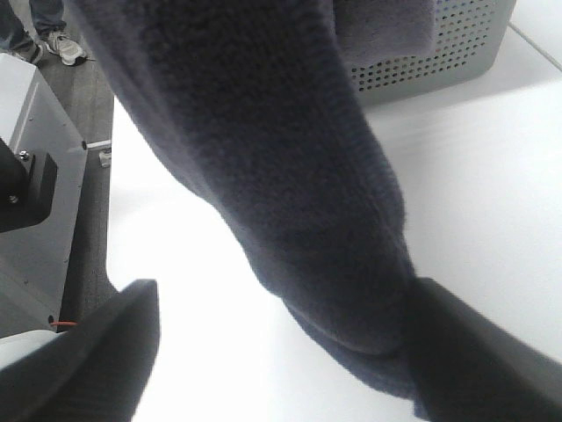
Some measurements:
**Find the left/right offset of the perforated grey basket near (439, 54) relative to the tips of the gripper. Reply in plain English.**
With respect to the gripper tips, the lateral displacement of the perforated grey basket near (439, 54) is 18.4cm to the right.

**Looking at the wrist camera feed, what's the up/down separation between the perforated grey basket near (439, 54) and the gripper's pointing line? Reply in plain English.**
The end-effector-frame vertical offset from the gripper line to the perforated grey basket near (439, 54) comes out to 4.4cm up.

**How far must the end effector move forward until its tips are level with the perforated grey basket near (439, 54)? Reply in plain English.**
The approach-axis offset between the TCP and the perforated grey basket near (439, 54) is 40.8cm.

